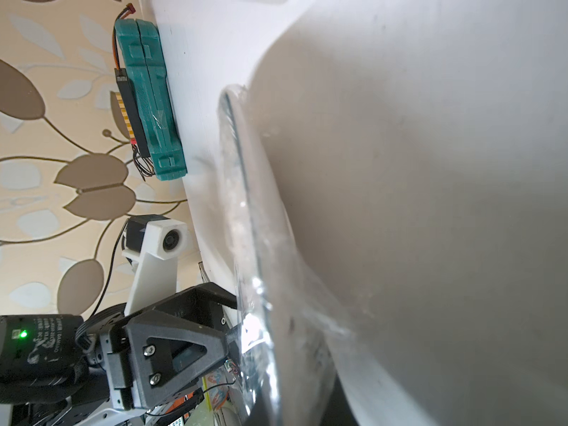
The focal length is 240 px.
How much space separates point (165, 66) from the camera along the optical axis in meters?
0.396

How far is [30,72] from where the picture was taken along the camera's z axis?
1.756ft

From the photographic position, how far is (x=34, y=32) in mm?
528

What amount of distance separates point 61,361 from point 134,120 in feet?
1.139

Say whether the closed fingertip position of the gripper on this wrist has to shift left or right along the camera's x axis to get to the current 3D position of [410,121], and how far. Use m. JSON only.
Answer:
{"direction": "right", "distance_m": 0.019}

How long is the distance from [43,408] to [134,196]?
1.632 feet

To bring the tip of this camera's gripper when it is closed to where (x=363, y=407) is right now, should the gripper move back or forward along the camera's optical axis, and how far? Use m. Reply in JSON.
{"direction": "back", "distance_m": 0.035}

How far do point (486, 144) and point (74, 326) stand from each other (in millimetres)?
342

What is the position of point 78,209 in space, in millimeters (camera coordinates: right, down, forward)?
(-498, -9, 611)

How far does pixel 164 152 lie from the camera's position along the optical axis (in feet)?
1.462

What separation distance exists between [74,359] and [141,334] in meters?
0.105

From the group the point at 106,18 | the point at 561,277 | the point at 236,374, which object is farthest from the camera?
the point at 106,18

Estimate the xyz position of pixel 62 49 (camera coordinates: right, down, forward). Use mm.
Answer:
(-487, -336, 550)

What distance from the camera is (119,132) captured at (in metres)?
0.622

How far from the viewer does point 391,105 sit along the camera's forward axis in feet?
0.159

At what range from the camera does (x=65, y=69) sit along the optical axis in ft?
1.834

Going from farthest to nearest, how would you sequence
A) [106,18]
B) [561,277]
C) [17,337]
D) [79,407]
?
[106,18] → [79,407] → [17,337] → [561,277]

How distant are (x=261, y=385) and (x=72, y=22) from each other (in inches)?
31.36

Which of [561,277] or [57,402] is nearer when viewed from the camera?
[561,277]

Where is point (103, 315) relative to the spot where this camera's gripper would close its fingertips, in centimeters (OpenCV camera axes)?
(-18.6, 4.6, 15.5)

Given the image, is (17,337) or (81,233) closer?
(17,337)

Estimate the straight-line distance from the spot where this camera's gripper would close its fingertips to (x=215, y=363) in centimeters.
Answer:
13.5

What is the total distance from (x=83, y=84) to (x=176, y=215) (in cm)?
35.1

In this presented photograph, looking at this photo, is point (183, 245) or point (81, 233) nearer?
point (183, 245)

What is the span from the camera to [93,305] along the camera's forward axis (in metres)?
0.662

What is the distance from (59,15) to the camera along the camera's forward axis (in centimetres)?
54.0

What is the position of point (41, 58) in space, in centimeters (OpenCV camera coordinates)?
(-51.8, -31.0, 53.9)
